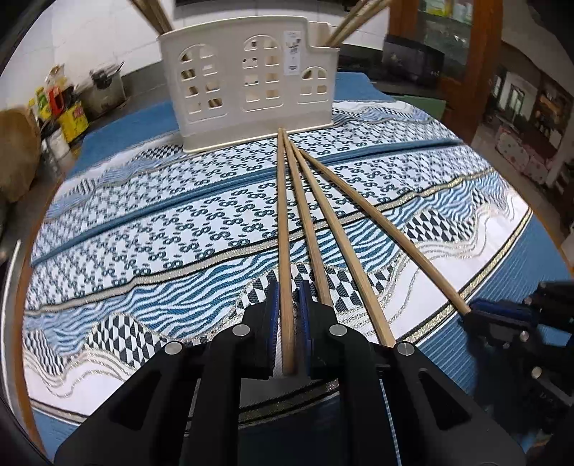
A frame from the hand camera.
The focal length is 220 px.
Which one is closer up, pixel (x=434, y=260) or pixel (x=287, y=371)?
Pixel (x=287, y=371).
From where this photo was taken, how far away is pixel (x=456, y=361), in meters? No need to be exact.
0.09 meters.
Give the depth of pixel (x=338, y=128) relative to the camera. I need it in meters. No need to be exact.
0.26 meters.
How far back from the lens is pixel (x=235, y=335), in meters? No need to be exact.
0.07 meters.
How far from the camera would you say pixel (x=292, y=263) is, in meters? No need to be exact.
0.14 meters.
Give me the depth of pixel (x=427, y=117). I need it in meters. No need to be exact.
0.32 meters.
